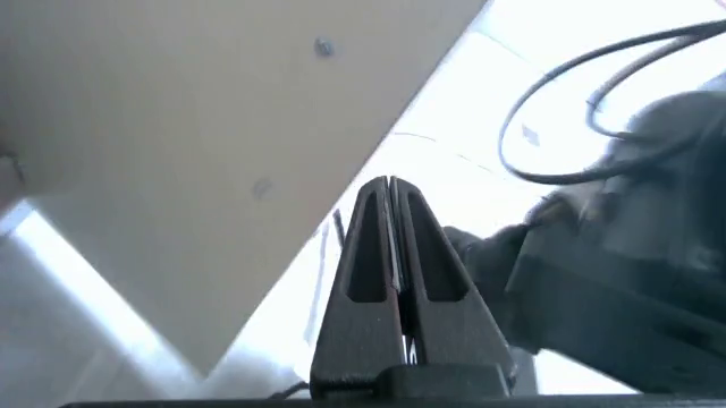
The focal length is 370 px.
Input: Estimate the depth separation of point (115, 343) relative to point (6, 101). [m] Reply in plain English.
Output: 0.188 m, approximately.
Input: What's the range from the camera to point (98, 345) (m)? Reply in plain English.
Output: 0.589 m from the camera.
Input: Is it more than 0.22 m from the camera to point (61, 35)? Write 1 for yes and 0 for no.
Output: 1
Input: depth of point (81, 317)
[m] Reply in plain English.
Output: Point (81, 317) sits about 0.593 m away.
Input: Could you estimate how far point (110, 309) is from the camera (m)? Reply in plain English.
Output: Somewhere near 0.625 m.
